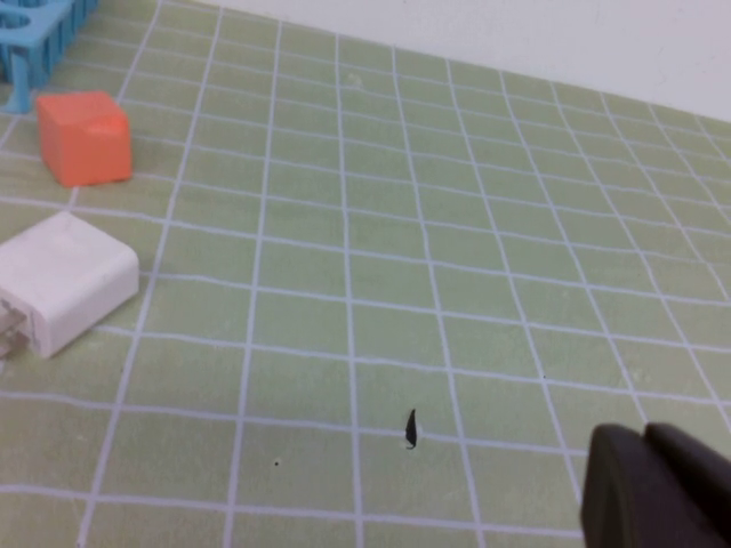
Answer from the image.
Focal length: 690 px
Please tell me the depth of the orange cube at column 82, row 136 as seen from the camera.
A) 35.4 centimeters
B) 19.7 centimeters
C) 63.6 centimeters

A

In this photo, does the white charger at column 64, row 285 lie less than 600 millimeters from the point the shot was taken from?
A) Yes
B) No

A

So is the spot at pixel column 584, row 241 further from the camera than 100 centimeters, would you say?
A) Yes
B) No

B

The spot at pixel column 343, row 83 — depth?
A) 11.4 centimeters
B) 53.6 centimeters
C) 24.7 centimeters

B

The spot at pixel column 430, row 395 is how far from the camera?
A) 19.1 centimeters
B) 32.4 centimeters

B

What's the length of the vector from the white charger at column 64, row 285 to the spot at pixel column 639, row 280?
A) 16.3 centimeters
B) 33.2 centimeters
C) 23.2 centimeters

B

